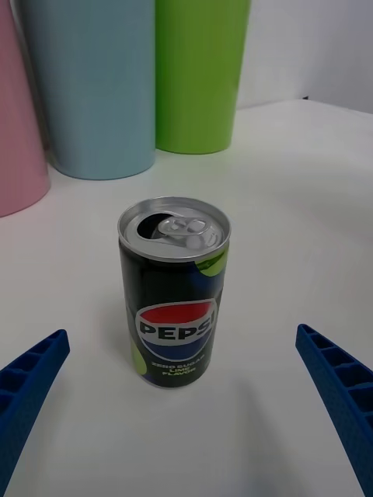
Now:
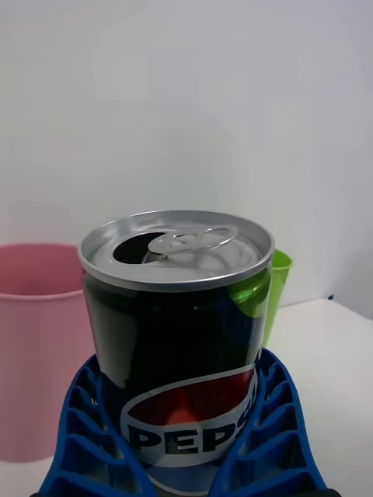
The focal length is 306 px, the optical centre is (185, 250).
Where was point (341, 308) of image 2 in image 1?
[317, 102]
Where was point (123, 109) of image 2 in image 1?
out of view
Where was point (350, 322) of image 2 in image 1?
[326, 110]
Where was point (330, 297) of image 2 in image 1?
[305, 98]
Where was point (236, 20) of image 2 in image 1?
out of view
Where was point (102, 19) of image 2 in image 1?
out of view
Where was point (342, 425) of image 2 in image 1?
[318, 170]
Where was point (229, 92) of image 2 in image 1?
out of view
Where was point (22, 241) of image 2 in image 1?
out of view
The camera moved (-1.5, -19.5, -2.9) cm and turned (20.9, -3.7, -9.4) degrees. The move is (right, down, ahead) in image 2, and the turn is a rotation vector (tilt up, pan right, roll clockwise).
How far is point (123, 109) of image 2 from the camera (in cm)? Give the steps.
In image 1: out of view, so can't triangulate
Depth by eye ~ 44.1 cm
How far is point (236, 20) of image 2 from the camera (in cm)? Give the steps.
In image 1: out of view, so can't triangulate
Depth by eye ~ 49.0 cm
